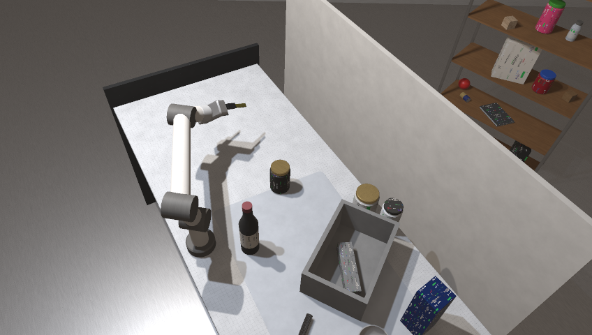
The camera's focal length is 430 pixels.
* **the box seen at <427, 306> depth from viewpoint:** 1.11 metres
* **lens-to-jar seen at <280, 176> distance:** 1.49 metres
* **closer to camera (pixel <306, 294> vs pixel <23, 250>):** pixel <306, 294>
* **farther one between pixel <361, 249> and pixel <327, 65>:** pixel <327, 65>
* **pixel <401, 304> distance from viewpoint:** 1.30 metres
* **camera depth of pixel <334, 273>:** 1.36 metres
